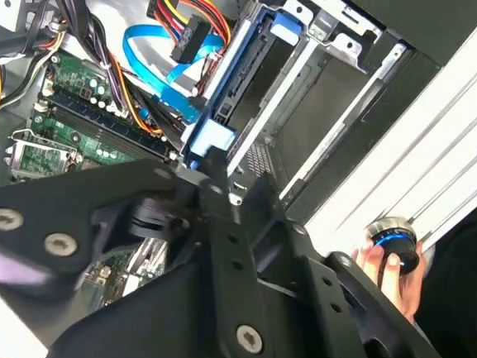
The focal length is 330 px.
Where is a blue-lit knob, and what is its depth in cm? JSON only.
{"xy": [393, 233], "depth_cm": 42.3}
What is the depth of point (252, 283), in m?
0.077
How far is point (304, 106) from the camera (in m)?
0.335
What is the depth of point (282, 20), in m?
0.182
